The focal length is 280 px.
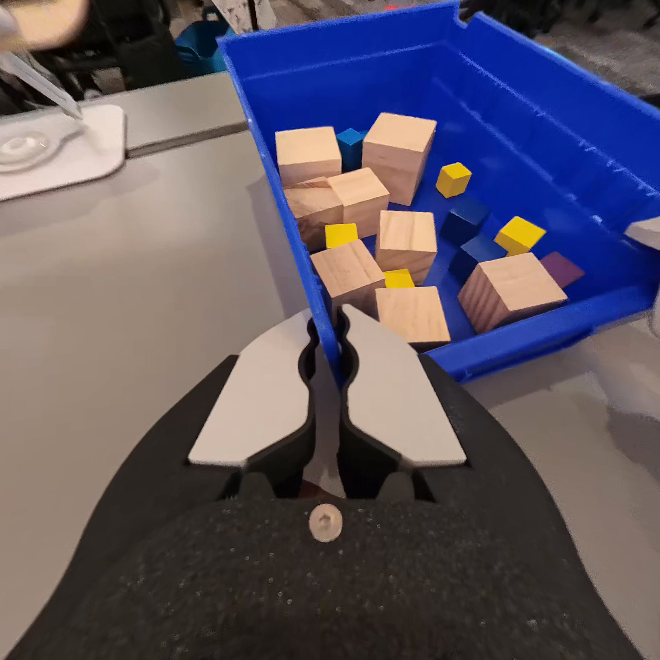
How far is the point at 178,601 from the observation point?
0.040m

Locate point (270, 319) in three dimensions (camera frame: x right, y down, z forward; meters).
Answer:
(-0.047, -0.008, 0.218)

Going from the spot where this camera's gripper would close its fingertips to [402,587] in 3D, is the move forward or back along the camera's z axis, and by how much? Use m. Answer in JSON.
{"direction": "back", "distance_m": 0.102}

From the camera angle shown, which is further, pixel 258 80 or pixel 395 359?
pixel 258 80

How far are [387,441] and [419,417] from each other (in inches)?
0.48

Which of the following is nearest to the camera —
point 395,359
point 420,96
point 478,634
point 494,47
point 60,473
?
point 478,634

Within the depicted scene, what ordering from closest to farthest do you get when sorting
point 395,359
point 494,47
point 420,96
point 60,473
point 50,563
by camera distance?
1. point 395,359
2. point 50,563
3. point 60,473
4. point 494,47
5. point 420,96

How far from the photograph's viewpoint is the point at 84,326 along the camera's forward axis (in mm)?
222

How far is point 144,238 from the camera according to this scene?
0.872ft

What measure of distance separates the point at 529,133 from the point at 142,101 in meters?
0.486

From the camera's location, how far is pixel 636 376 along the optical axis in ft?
0.605

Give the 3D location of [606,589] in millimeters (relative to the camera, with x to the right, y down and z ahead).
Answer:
(136, 128, 136)

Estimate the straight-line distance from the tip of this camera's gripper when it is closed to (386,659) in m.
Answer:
0.120

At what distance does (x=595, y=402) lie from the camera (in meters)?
0.178

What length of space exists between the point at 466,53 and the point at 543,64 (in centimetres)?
8.2

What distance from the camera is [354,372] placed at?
0.088m

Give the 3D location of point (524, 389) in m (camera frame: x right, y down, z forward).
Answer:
(0.129, 0.040, 0.184)

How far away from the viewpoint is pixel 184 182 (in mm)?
303

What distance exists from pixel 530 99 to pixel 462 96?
0.072 m

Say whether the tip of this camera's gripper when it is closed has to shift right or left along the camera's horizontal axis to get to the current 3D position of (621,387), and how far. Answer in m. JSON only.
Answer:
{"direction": "right", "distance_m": 0.192}

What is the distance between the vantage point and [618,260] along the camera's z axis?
0.180 m

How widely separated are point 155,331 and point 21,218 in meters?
0.226

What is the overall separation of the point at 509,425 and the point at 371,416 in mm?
148

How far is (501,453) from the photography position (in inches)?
2.54

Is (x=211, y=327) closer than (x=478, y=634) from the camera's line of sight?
No

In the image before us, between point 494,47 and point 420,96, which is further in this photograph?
point 420,96

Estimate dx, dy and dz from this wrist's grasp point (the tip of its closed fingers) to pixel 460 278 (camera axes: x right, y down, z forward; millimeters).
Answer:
(105, -32, 78)
